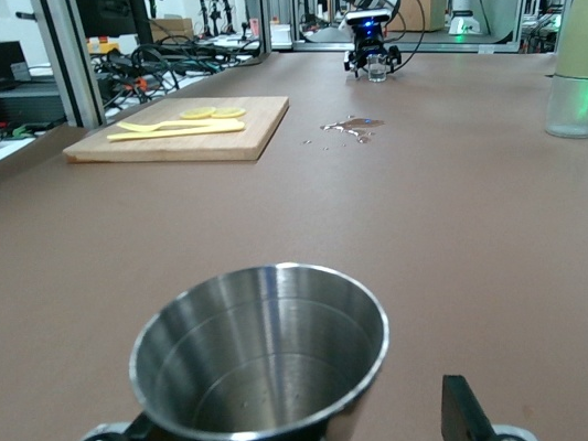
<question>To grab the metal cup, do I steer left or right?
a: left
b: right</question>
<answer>a: left</answer>
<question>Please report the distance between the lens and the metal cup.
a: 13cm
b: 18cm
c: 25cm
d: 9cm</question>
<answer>a: 13cm</answer>
